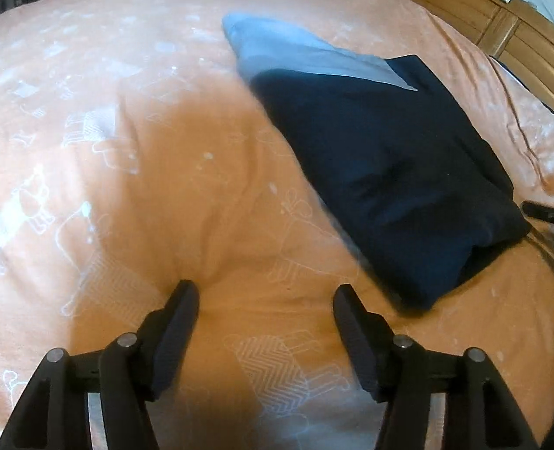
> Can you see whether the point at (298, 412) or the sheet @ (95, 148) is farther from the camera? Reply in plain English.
Between the sheet @ (95, 148) and the point at (298, 412), the one that lies farther from the camera is the sheet @ (95, 148).
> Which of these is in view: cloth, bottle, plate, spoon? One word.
Cloth
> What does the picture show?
Two black gripper fingers point toward a dark navy cloth item with a lighter blue band, lying on a wrinkled, orange-tinted sheet printed with line drawings.
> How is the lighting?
Warm and uneven, with soft shadows
